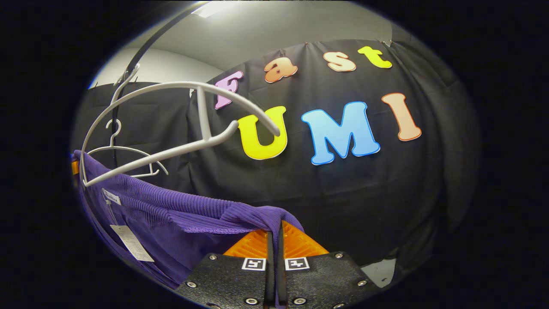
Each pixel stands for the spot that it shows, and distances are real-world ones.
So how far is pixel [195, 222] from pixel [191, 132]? 103.2 centimeters
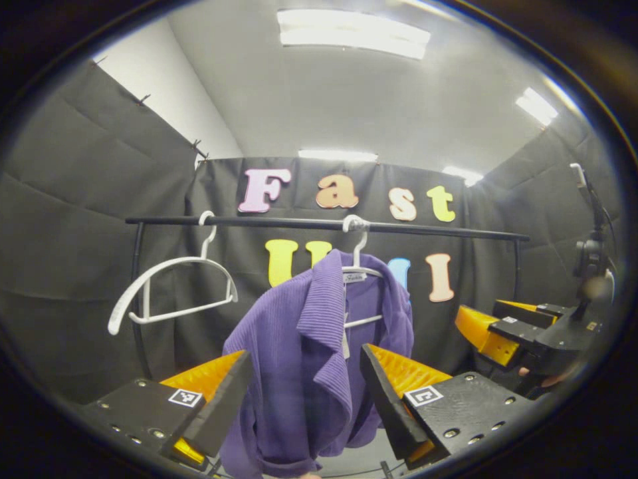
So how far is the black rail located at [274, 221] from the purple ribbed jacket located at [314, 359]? 25.7 centimeters
